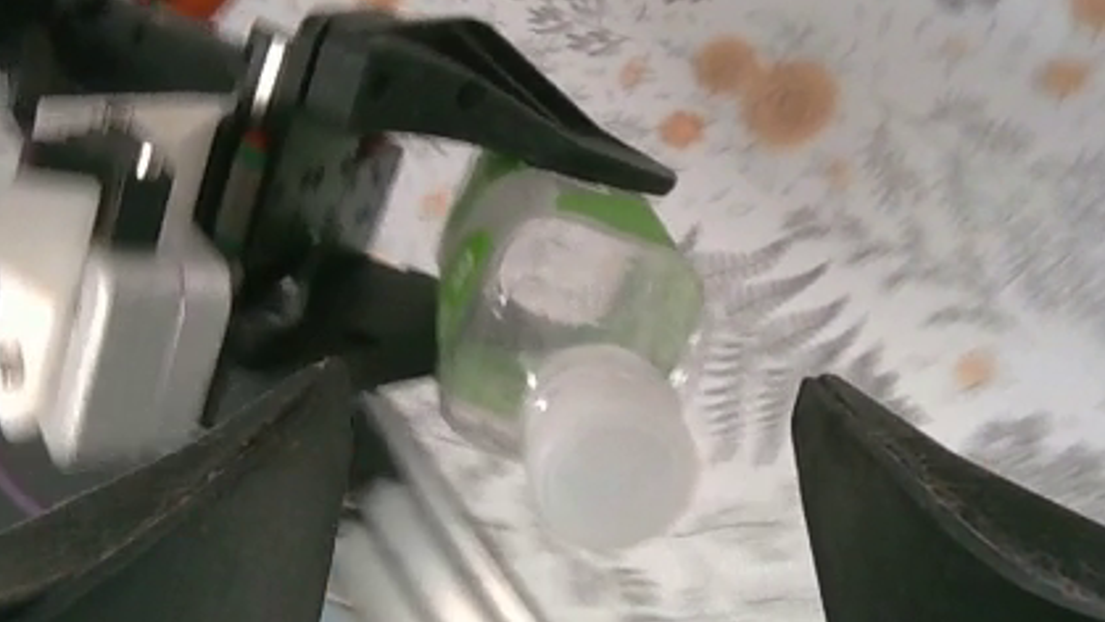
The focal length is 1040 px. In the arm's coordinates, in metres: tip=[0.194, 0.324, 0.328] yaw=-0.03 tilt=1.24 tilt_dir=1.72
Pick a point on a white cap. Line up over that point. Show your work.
White cap: pixel (610, 449)
Where the gripper would land: (695, 440)
Gap right in the picture ≈ -0.014 m
Gap up in the picture ≈ -0.001 m
Picture right, in the arm's axes = (cos(yaw), sin(yaw)) = (cos(-0.03), sin(-0.03)) = (1.000, -0.030)
Picture up, in the arm's axes = (-sin(yaw), cos(yaw)) = (0.030, 1.000)
Move = gap right × picture right + gap up × picture up = -0.014 × (1.000, -0.030) + (-0.001) × (0.030, 1.000) = (-0.014, -0.001) m
Goal = tip + move = (0.194, 0.324) + (-0.014, -0.001) = (0.180, 0.323) m
Distance to move = √((-0.014)² + (-0.001)²) = 0.014 m
Lined up before the move (within 0.02 m)? 0.014 < 0.02, so yes
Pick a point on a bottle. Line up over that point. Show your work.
Bottle: pixel (568, 296)
Where the gripper would land: (695, 440)
Gap right in the picture ≈ -0.035 m
Gap up in the picture ≈ 0.037 m
Picture right, in the arm's axes = (cos(yaw), sin(yaw)) = (cos(-0.03), sin(-0.03)) = (1.000, -0.030)
Picture up, in the arm's axes = (-sin(yaw), cos(yaw)) = (0.030, 1.000)
Move = gap right × picture right + gap up × picture up = -0.035 × (1.000, -0.030) + 0.037 × (0.030, 1.000) = (-0.034, 0.038) m
Goal = tip + move = (0.194, 0.324) + (-0.034, 0.038) = (0.160, 0.362) m
Distance to move = √((-0.034)² + 0.038²) = 0.051 m
Lined up before the move (within 0.02 m)? 0.051 ≥ 0.02, so no
